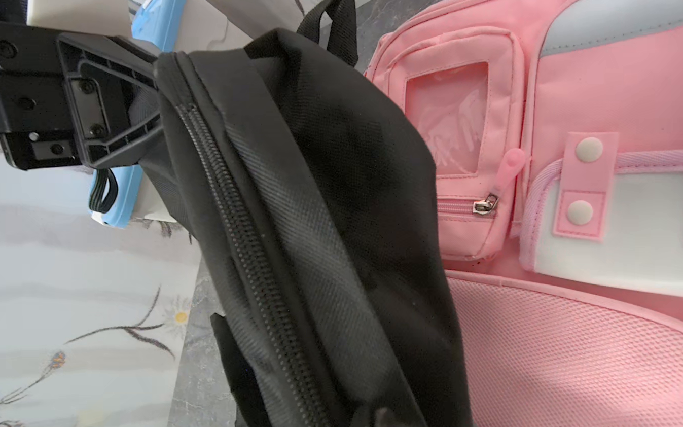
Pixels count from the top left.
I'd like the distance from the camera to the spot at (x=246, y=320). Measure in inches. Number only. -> 3.9
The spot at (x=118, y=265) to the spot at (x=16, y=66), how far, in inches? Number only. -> 21.8
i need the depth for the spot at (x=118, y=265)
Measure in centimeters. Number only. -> 65.6
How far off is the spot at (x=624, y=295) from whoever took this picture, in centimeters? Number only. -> 16.1
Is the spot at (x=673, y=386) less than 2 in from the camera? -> Nope
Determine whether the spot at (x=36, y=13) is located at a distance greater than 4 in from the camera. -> Yep
